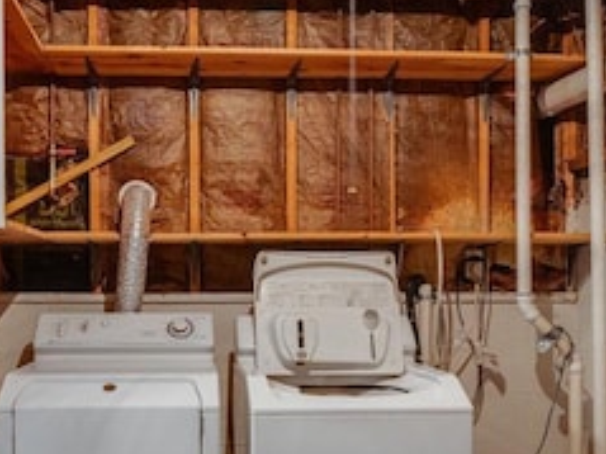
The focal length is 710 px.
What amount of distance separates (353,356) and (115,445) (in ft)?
2.81

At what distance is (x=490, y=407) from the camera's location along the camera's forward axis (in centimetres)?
311

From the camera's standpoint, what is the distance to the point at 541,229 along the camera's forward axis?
3206 millimetres

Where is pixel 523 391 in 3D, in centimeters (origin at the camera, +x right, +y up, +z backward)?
(92, -70, -313)

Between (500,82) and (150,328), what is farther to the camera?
(500,82)

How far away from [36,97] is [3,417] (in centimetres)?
141

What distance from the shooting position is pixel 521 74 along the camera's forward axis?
285 cm

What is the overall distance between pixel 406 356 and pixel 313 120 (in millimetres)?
1072

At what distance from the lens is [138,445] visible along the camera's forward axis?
2.09m

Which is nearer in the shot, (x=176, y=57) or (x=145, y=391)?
(x=145, y=391)

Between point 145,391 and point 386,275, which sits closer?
point 145,391

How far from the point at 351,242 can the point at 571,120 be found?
1059 millimetres

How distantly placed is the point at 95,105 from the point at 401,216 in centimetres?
138

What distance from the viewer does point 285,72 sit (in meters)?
2.97

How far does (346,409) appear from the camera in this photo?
2163mm

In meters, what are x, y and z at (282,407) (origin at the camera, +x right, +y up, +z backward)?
(-0.07, -0.55, -2.16)

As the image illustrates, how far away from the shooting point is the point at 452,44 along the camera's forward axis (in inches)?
126

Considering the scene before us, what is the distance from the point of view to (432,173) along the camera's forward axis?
3.17 meters

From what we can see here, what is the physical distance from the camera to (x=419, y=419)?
7.19 ft

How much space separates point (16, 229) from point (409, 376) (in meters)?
1.42

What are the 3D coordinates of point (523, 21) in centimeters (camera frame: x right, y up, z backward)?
(81, 77, -284)
